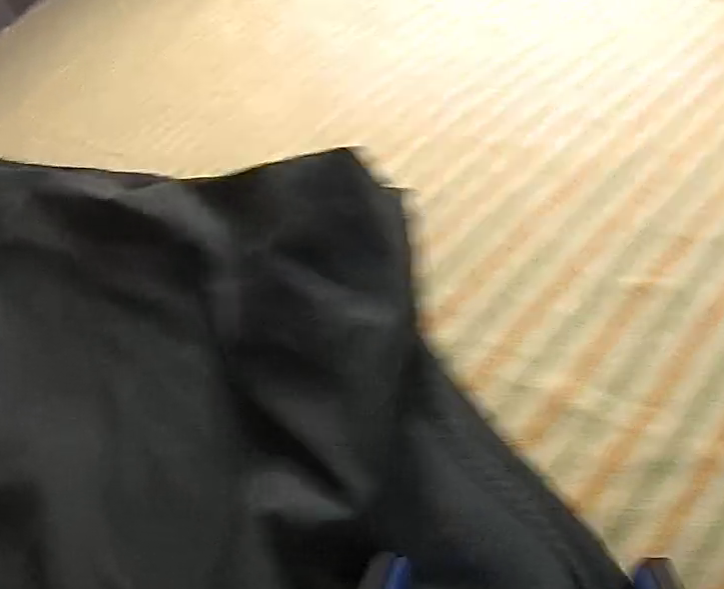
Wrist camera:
Looking through the camera, pixel <663, 432> is about 12 cm away.
From the viewpoint, pixel <31, 294> is farther than pixel <472, 204> by approximately 3 cm.
The camera is separated from pixel <100, 371> by 17 cm.
The distance between the camera and pixel <659, 398> comes out to 12 cm.
Taking pixel <703, 570> as the reference, pixel <509, 347> is farther away by 4 cm.
Between pixel <663, 432> and pixel <472, 204>, the distance is 8 cm.
